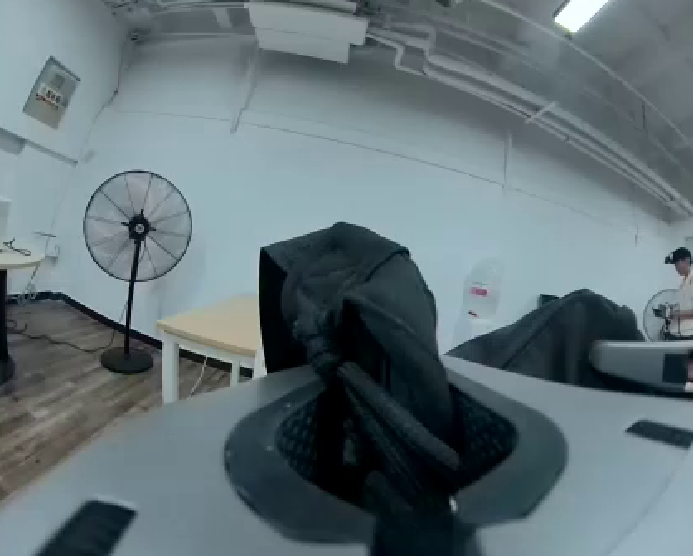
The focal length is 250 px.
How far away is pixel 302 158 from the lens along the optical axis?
2.008 meters

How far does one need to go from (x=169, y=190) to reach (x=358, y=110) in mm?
1720

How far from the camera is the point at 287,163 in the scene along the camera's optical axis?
2.011 m

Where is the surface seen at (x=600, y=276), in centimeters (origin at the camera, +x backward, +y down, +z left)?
(-208.7, 12.7, -296.0)

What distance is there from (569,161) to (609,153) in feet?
1.592

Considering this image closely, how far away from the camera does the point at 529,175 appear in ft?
6.581

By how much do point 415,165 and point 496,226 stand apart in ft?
3.190

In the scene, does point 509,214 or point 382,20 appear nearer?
point 382,20

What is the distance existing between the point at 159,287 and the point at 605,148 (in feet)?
15.116

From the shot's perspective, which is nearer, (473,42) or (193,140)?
(473,42)

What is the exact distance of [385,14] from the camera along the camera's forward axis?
4.357 ft

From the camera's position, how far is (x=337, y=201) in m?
2.033

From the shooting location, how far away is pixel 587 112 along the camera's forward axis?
150.8 centimetres

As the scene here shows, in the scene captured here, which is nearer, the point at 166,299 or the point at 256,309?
the point at 256,309

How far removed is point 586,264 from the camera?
6.808 ft

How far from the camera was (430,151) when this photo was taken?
199.8 cm

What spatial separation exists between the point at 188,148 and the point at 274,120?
866mm

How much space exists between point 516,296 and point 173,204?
9.929 ft

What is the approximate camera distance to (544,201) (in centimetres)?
202.6

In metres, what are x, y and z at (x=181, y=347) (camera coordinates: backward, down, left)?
(-2.144, 0.666, 1.492)

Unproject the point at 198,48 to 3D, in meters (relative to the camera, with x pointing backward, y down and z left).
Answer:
(-1.899, -2.378, 1.770)
